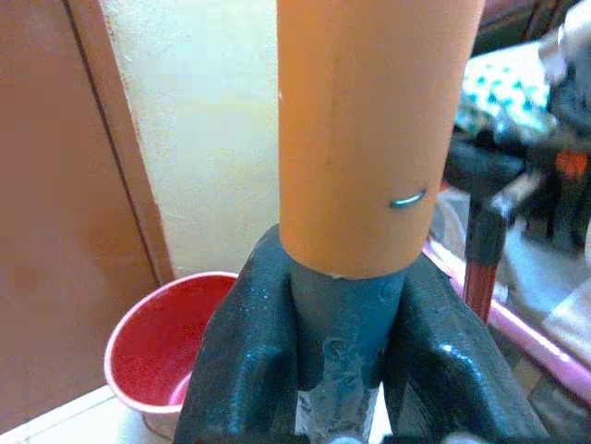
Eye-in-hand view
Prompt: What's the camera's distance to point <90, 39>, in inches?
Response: About 19.5 inches.

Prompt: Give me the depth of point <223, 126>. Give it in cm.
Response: About 68.3 centimetres.

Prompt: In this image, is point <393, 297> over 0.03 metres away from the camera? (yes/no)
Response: Yes

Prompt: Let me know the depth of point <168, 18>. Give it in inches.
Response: Roughly 21.0 inches.

